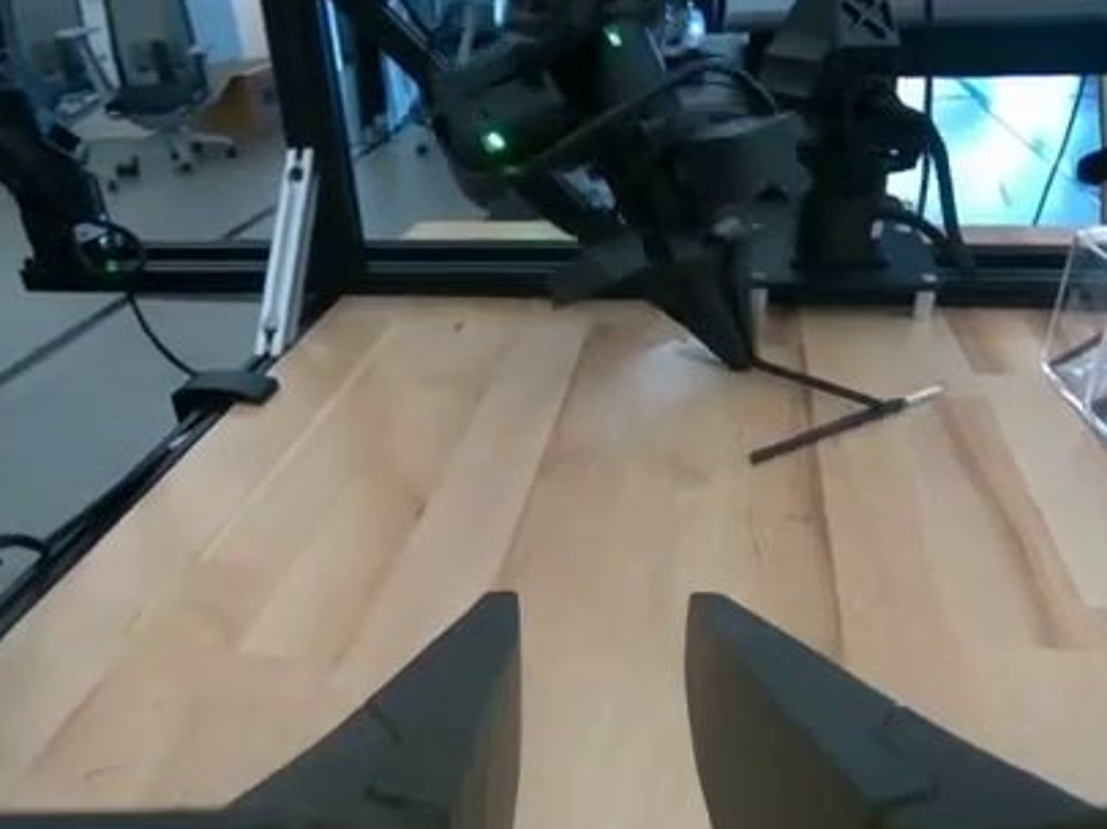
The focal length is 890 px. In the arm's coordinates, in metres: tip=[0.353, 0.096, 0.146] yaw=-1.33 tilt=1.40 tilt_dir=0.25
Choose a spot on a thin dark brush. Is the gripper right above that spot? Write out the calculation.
Thin dark brush: at (808, 380)
Spot straight below the gripper: below the picture
Error right in the picture ≈ 0.142 m
Error up in the picture ≈ 0.382 m
Picture right, in the arm's axes = (cos(yaw), sin(yaw)) = (cos(-1.33), sin(-1.33)) = (0.238, -0.971)
Picture up, in the arm's axes = (-sin(yaw), cos(yaw)) = (0.971, 0.238)
Move = error right · picture right + error up · picture up = 0.142 · (0.238, -0.971) + 0.382 · (0.971, 0.238) = (0.405, -0.047) m
Goal = tip + move = (0.353, 0.096) + (0.405, -0.047) = (0.758, 0.049) m
Distance to move = √(0.405² + (-0.047)²) = 0.408 m
Lined up (within 0.02 m)? 0.408 ≥ 0.02, so no
